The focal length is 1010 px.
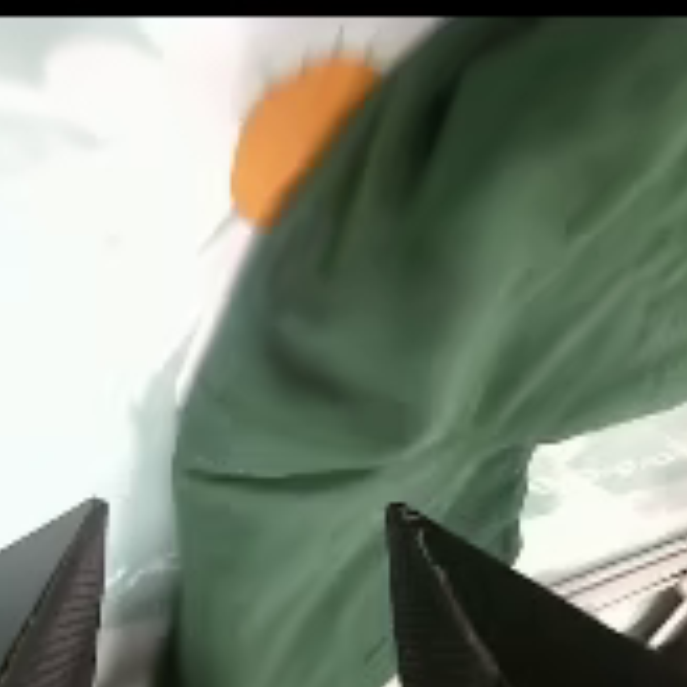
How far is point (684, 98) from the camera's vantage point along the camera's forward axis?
27.7 centimetres

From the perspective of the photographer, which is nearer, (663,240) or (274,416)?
(274,416)

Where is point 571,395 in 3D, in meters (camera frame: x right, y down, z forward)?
(0.077, 0.018, 0.346)

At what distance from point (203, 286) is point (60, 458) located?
0.150ft

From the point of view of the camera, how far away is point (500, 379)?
0.310 meters

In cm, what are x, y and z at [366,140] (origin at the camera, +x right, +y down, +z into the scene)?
(0.5, -4.1, 20.5)

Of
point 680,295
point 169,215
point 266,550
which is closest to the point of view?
point 169,215

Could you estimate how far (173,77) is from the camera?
6.54 inches

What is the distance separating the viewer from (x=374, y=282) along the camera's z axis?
0.745 feet

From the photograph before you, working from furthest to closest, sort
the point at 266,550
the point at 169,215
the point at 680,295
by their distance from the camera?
the point at 680,295
the point at 266,550
the point at 169,215

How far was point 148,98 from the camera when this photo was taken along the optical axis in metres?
0.165

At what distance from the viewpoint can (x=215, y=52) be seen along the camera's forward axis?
16.9 centimetres

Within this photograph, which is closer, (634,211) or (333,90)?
(333,90)

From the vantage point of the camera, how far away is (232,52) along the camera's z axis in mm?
172

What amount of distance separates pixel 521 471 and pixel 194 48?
0.231 m

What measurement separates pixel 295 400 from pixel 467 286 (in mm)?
49

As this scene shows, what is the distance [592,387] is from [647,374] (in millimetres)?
37

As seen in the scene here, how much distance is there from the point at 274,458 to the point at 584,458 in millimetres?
189

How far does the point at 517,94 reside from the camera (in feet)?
0.735

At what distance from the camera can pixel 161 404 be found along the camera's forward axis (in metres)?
0.212

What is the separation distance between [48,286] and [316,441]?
0.089 meters

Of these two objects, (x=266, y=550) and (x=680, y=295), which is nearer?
(x=266, y=550)

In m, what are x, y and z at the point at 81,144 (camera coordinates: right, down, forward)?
(-0.042, -0.032, 0.161)
